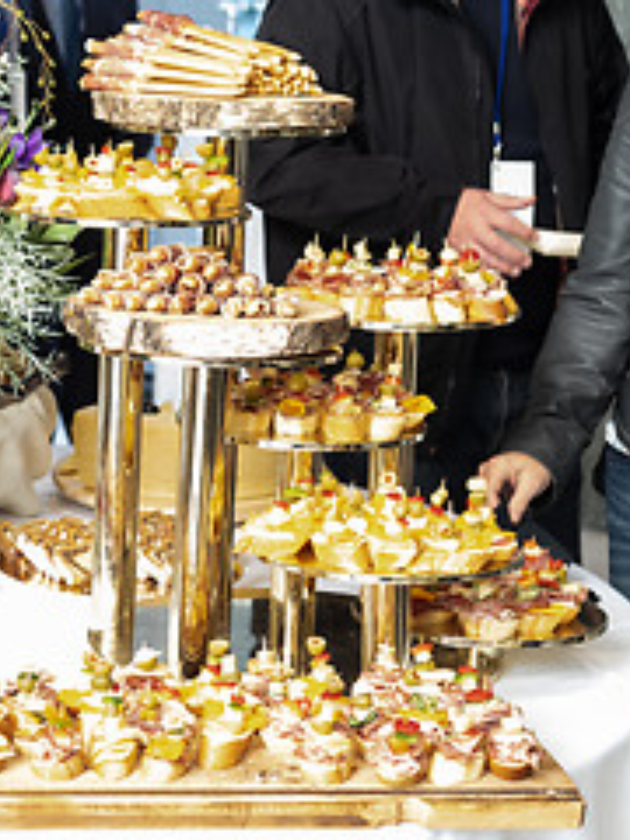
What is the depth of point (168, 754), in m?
3.035
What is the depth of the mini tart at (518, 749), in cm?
304.9
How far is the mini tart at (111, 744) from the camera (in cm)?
304.2
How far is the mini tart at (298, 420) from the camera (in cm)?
321.3
